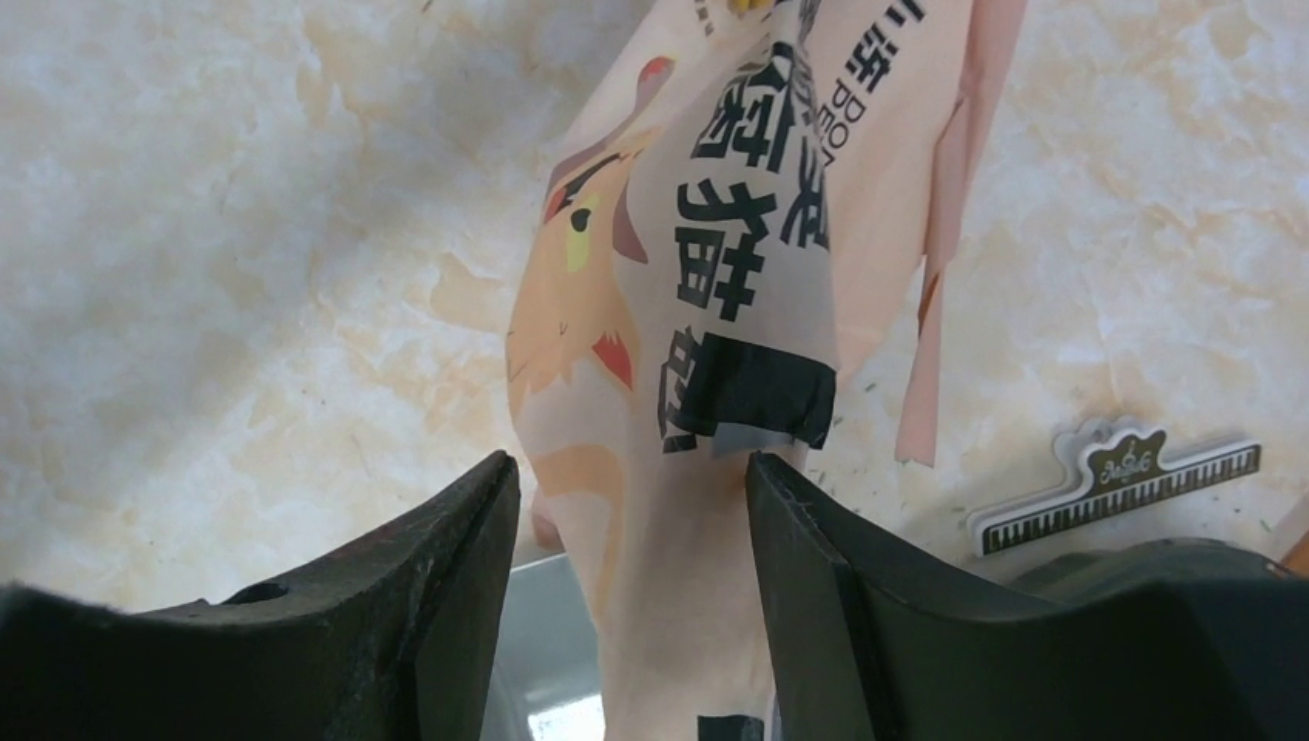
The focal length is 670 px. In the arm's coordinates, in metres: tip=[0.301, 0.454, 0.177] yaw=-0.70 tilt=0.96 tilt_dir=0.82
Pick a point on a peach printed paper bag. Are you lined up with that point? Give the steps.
Peach printed paper bag: pixel (757, 192)
Where the gripper would land if lowered straight down: (637, 467)
Error right in the picture ~ 0.022 m
Error up in the picture ~ 0.055 m
Picture right, in the arm's axes = (cos(yaw), sin(yaw)) = (cos(-0.70), sin(-0.70)) = (0.765, -0.644)
Picture up, in the arm's axes = (-sin(yaw), cos(yaw)) = (0.644, 0.765)
Move = error right * picture right + error up * picture up = 0.022 * (0.765, -0.644) + 0.055 * (0.644, 0.765) = (0.052, 0.028) m
Goal = tip + move = (0.301, 0.454) + (0.052, 0.028) = (0.353, 0.482) m
Distance to move = sqrt(0.052**2 + 0.028**2) = 0.059 m
Lined up (within 0.02 m)? 0.059 >= 0.02, so no
